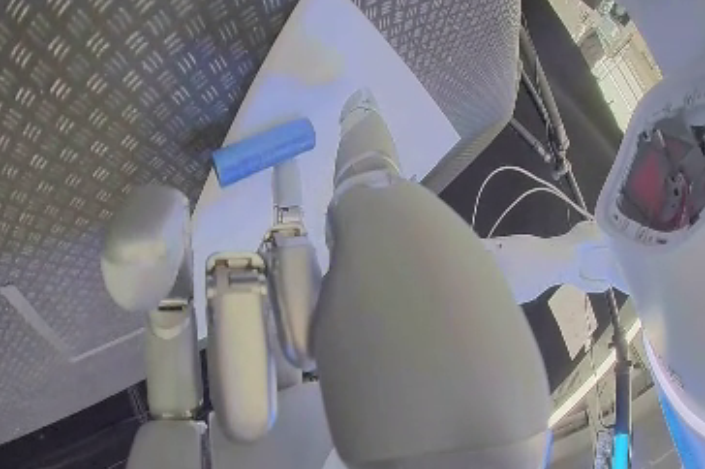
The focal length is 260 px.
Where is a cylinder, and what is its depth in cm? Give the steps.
Position in the image: (262, 150)
Endpoints: (216, 170), (312, 130)
Size in the image = √((312 − 216)² + (170 − 130)²) = 104 px
Physical size ≈ 5.2 cm
Depth = focal length × physical size / size in the image = 260 × 5.2 / 104 = 13.0 cm
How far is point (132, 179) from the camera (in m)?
0.100
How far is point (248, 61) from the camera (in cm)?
9.8
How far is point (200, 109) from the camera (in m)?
0.101
